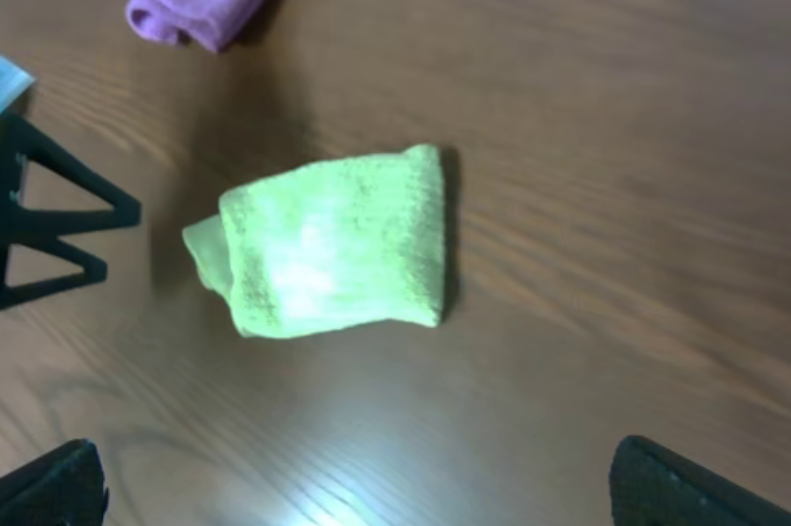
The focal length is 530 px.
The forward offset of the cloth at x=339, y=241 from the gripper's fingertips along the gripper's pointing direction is 23.7 centimeters.
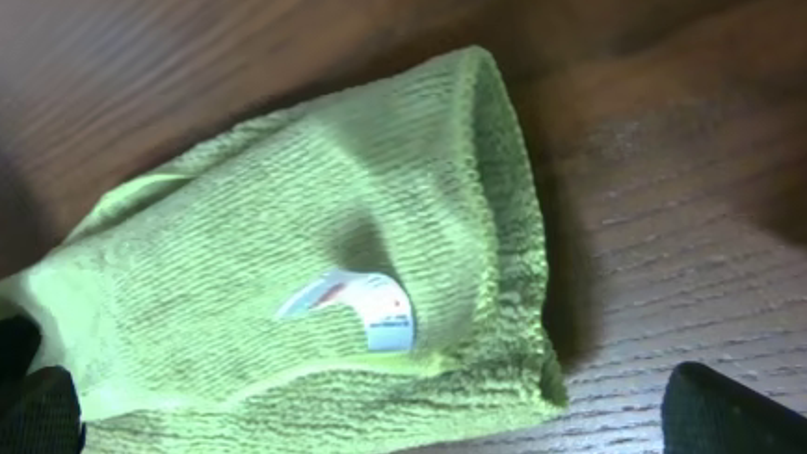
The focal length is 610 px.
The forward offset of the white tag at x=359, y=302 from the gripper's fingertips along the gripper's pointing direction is 5.3 centimeters.
